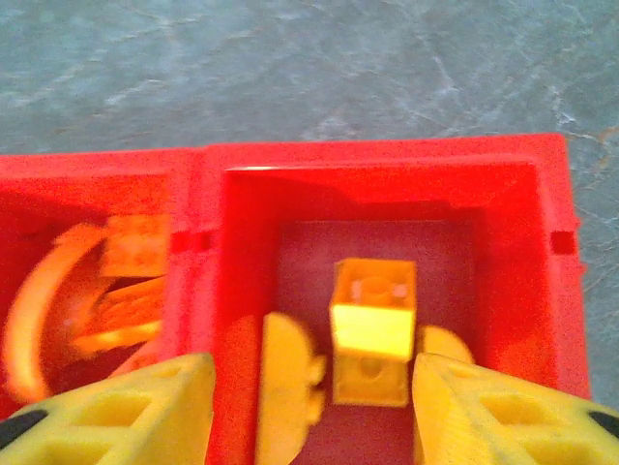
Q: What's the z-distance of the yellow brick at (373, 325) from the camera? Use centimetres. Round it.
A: About 15 centimetres from the camera.
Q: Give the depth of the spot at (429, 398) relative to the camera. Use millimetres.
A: That's 83 millimetres.
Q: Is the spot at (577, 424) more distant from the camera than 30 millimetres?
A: yes
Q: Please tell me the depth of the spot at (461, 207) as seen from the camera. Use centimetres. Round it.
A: 17 centimetres, roughly.
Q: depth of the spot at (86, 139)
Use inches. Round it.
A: 9 inches.
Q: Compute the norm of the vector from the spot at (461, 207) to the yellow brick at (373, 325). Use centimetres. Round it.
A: Somewhere around 7 centimetres.
